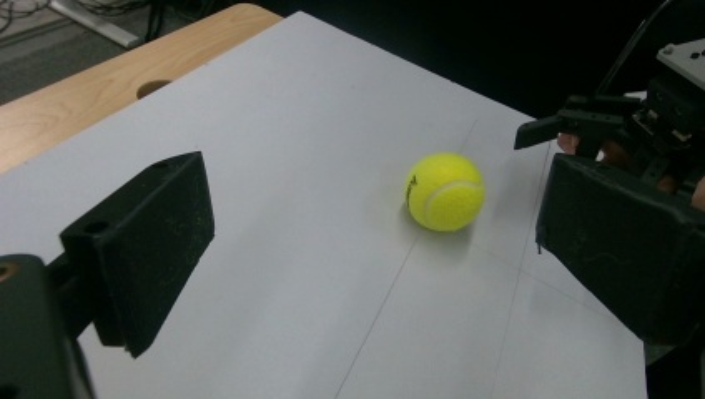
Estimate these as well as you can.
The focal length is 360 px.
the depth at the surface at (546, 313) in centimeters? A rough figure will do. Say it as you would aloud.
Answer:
Twenty-nine centimetres.
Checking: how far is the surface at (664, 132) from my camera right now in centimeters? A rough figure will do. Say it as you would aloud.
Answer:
Twenty-eight centimetres.
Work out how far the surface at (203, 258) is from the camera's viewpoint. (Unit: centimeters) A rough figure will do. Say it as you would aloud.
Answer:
Twenty-six centimetres.
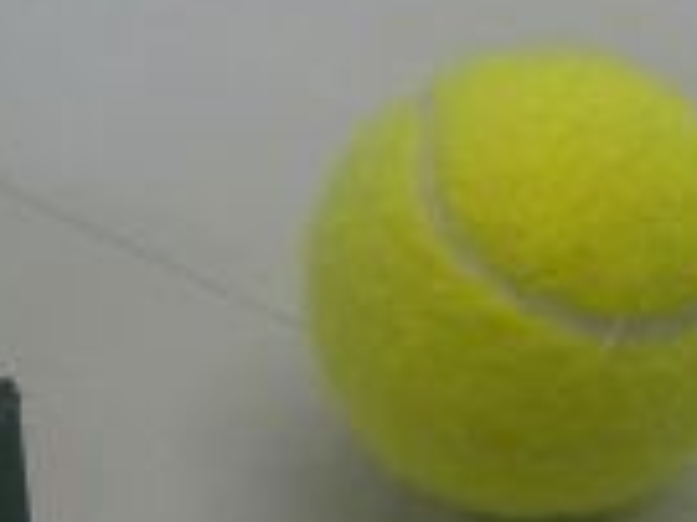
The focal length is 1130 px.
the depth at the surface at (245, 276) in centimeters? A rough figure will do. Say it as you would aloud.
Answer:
Twenty-three centimetres.
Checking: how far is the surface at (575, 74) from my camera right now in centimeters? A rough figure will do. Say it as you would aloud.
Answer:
Fifteen centimetres.
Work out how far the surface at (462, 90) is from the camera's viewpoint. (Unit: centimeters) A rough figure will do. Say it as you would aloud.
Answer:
Fifteen centimetres.
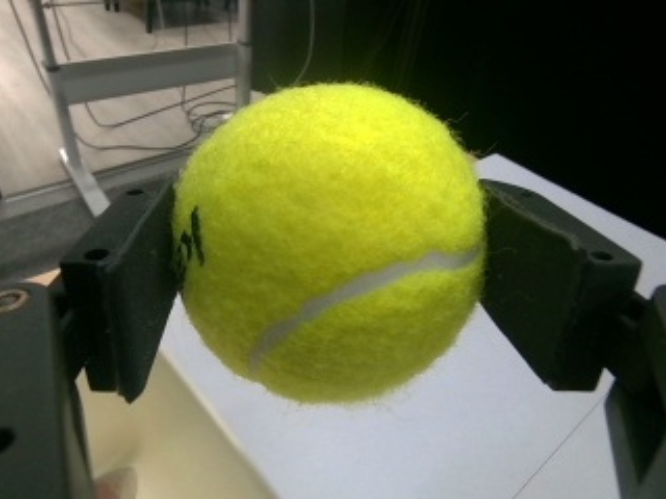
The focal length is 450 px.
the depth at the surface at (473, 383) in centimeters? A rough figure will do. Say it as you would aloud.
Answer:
Thirty-eight centimetres.
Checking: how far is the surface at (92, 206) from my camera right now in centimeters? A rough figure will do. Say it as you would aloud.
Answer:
One hundred forty-eight centimetres.
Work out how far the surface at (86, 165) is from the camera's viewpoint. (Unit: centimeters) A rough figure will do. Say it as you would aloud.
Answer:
One hundred seventy-three centimetres.
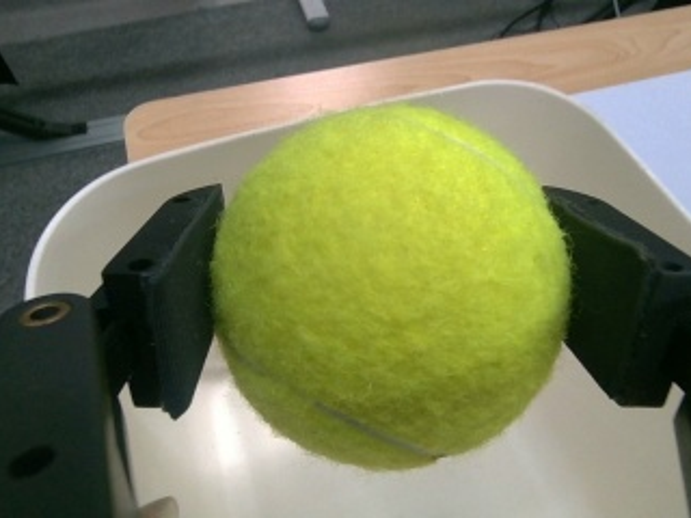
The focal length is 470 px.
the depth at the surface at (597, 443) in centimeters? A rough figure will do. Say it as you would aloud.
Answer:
Twenty-one centimetres.
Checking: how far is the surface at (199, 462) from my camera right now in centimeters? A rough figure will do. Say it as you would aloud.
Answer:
Twenty-three centimetres.
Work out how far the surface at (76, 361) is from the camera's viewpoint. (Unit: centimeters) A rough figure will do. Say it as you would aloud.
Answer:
Six centimetres.
